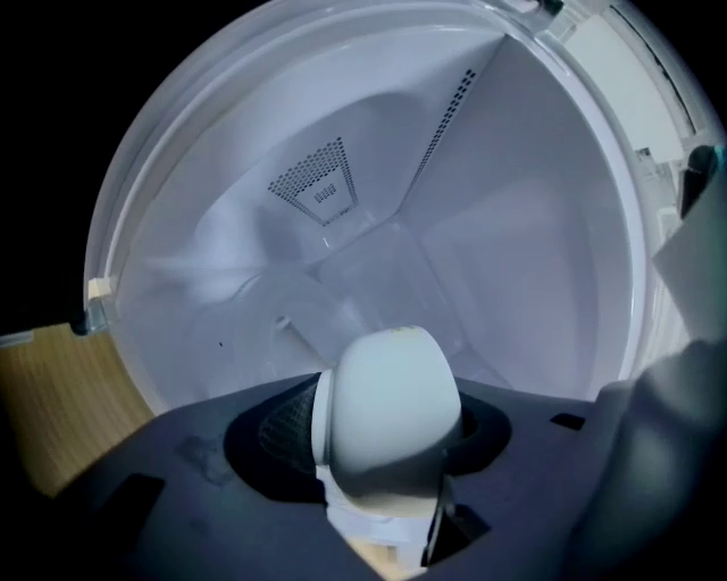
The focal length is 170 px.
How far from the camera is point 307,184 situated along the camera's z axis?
10.7cm

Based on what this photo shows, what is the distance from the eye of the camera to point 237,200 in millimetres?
79

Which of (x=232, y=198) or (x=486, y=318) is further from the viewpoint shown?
(x=486, y=318)

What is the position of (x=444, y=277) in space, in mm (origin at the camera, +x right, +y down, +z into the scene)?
(117, -16, 244)

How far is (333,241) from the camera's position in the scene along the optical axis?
0.237 meters

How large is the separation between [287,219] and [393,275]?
185 millimetres

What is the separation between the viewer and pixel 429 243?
0.228m

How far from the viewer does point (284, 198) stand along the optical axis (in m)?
0.106

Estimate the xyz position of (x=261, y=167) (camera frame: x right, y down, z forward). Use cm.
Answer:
(-5.7, -6.5, 7.3)

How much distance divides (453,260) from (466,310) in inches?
3.39

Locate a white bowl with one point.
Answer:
[391, 407]

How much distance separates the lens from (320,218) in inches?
6.87

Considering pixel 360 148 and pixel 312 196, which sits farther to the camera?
pixel 312 196

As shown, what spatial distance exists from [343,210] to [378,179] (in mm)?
57

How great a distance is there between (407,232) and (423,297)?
0.367 ft

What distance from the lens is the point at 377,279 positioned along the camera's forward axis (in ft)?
0.912

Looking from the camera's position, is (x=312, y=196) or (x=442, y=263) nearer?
(x=312, y=196)

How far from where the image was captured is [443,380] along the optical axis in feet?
0.208
